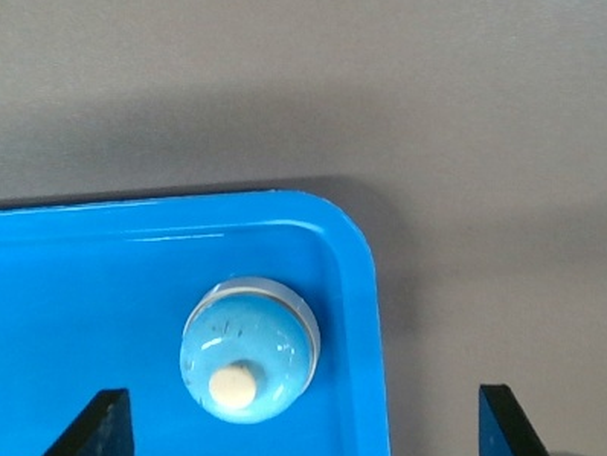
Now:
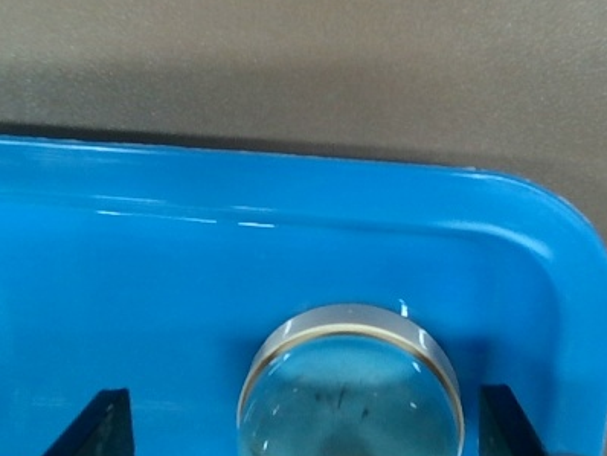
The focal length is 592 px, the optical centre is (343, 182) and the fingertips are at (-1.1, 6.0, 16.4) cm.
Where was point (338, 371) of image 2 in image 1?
[225, 313]
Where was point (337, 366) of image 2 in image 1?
[225, 311]
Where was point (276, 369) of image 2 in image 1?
[196, 319]
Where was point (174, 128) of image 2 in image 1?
[121, 186]
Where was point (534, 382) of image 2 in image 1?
[339, 305]
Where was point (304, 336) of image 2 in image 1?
[211, 299]
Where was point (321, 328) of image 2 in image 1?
[220, 293]
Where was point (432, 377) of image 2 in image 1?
[282, 308]
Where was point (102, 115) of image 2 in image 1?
[79, 185]
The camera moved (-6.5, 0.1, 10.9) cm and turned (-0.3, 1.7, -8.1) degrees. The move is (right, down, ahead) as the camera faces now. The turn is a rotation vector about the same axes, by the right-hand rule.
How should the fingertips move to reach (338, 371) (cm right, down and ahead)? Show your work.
Match in image 1: (225, 313)
Lens distortion: small
Without the rotation = (225, 313) rotated by (0.3, -1.7, 8.1) degrees = (190, 291)
Parallax in x = 190 - 338 = -148 px
Pixels from centre = 190 - 343 = -153 px
Depth = (focal length × move right - pixels from centre × move ahead) / parallax = (592 × (-6.5) - (-153) × 10.9) / (-148) = (-3848 - (-1667.7)) / (-148) = -2180.3 / (-148) = 14.7 cm
Right of the camera = (x - centre x) × depth / focal length = (338 - 343) × 14.7 / 592 = -0.1 cm
Down from the camera = (y - centre y) × depth / focal length = (371 - 182) × 14.7 / 592 = 4.7 cm
Offset = (right, down, depth) - fingertips = (-0.1, 4.7, 14.7) - (-1.1, 6.0, 16.4) = (1.0, -1.3, -1.7) cm
Between the fingers? maybe
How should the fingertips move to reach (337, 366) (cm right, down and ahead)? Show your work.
Match in image 1: (225, 311)
Lens distortion: small
Without the rotation = (225, 311) rotated by (0.3, -1.7, 8.1) degrees = (190, 289)
Parallax in x = 190 - 337 = -147 px
Pixels from centre = 190 - 343 = -153 px
Depth = (focal length × move right - pixels from centre × move ahead) / parallax = (592 × (-6.5) - (-153) × 10.9) / (-147) = (-3848 - (-1667.7)) / (-147) = -2180.3 / (-147) = 14.8 cm
Right of the camera = (x - centre x) × depth / focal length = (337 - 343) × 14.8 / 592 = -0.2 cm
Down from the camera = (y - centre y) × depth / focal length = (366 - 182) × 14.8 / 592 = 4.6 cm
Offset = (right, down, depth) - fingertips = (-0.2, 4.6, 14.8) - (-1.1, 6.0, 16.4) = (0.9, -1.4, -1.6) cm
Between the fingers? maybe
